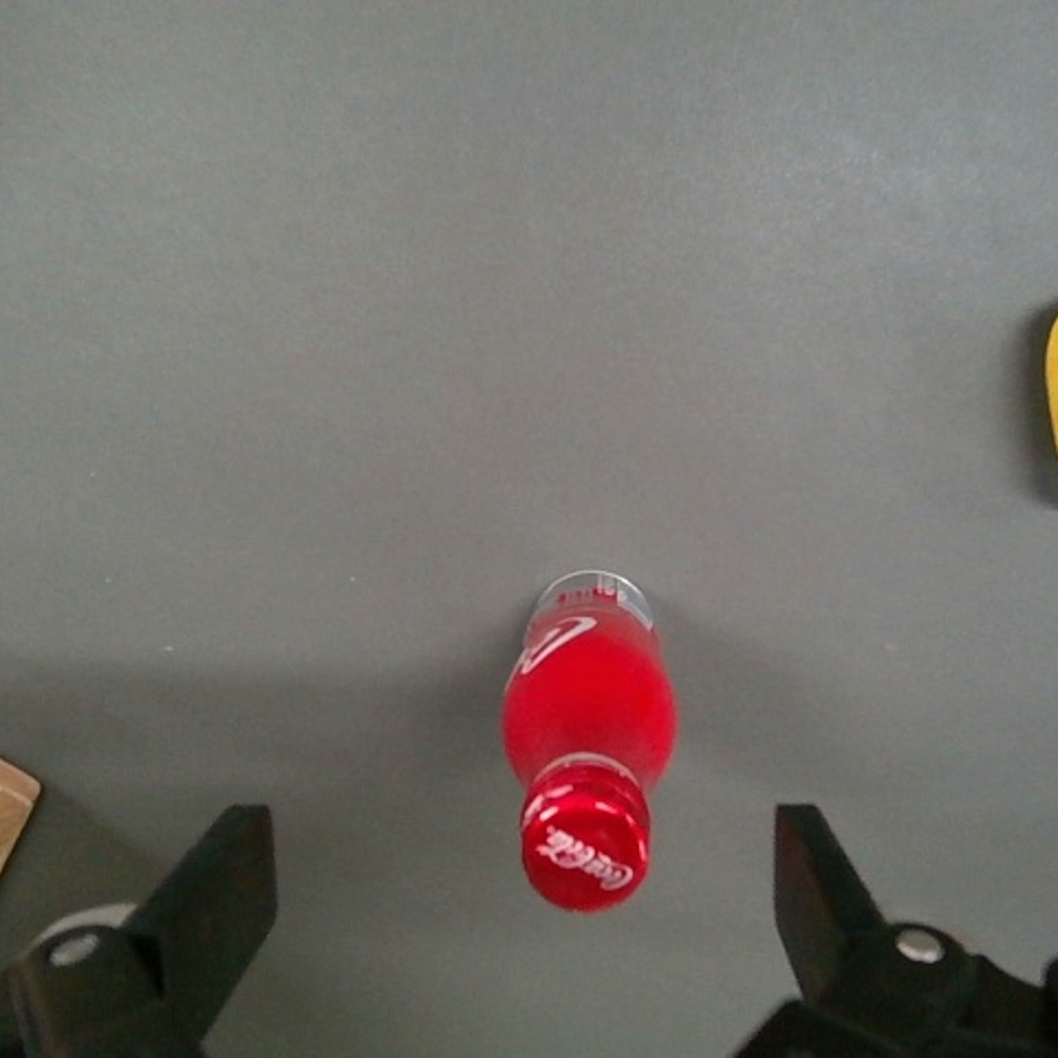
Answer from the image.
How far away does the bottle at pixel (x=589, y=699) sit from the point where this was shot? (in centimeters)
It's roughly 22.3 centimeters from the lens.
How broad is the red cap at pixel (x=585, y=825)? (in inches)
Something like 1.0 inches.
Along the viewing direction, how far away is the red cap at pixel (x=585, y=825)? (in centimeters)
It's about 17.4 centimeters away.
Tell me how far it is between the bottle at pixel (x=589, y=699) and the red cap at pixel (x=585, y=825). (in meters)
Around 0.052 meters, point to point.
